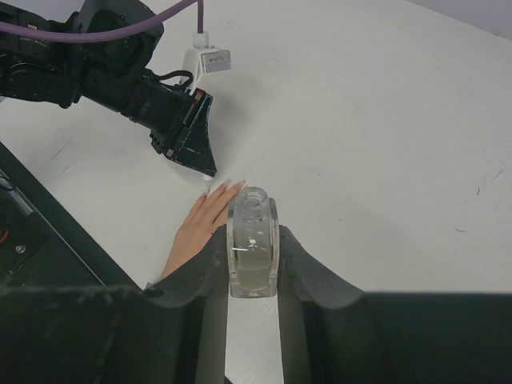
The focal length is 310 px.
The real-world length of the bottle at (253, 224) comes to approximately 0.044 m.
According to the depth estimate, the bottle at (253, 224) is 0.117 m from the camera.
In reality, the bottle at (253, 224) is 0.019 m wide.
